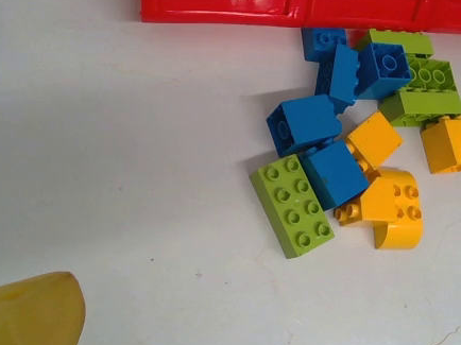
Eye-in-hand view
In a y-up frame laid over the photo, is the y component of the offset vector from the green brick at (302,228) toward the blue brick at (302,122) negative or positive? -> Positive
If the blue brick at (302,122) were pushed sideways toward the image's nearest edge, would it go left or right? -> Right
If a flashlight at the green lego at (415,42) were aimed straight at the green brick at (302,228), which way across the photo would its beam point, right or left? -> Left
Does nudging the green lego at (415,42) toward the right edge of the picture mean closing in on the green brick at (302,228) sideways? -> No
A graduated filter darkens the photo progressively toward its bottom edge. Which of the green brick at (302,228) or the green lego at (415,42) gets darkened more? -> The green brick
